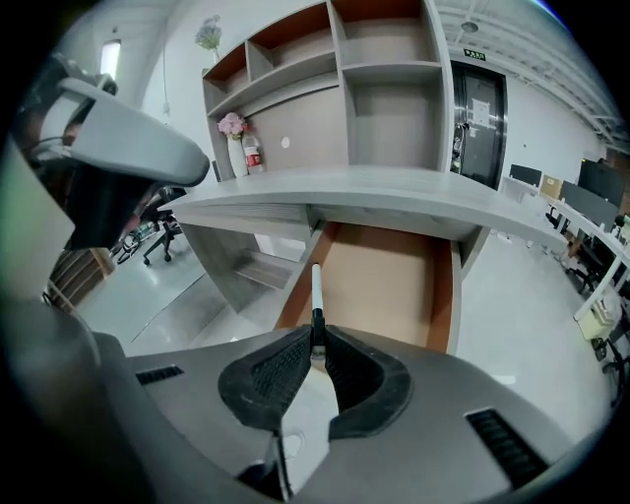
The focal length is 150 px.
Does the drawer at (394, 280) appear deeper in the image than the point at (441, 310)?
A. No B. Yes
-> B. Yes
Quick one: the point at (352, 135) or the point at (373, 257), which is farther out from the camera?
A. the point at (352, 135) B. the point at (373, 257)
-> A. the point at (352, 135)
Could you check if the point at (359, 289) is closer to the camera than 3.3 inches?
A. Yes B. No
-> B. No
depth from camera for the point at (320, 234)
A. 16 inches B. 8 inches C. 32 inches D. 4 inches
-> B. 8 inches
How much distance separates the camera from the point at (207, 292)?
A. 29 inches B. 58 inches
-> A. 29 inches
